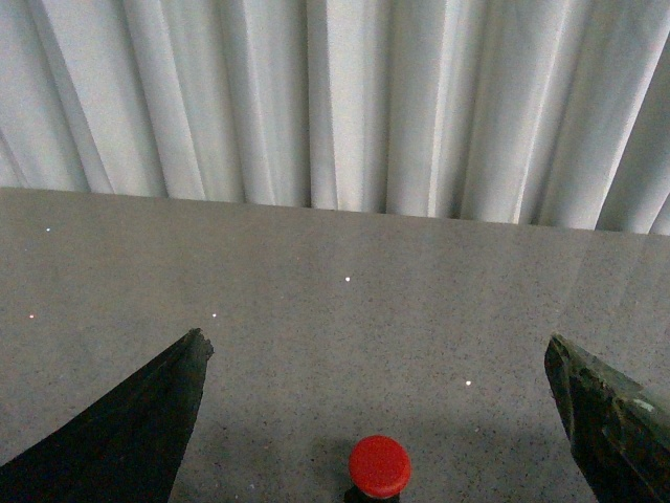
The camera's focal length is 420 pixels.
**Question:** How far off is point (x=187, y=321) from whoever took this picture? Reply in plain English.
**Answer:** Seen from the camera, point (x=187, y=321) lies at a depth of 48.1 centimeters.

**Question:** Where in the image can you see a red-topped switch?
**Answer:** (x=379, y=463)

**Question:** Find the distance between point (x=288, y=258) and point (x=544, y=72). Reply in plain English.
**Answer:** Point (x=544, y=72) lies at a distance from point (x=288, y=258) of about 43.2 centimeters.

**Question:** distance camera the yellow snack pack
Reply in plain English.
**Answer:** I can't find the yellow snack pack in this picture.

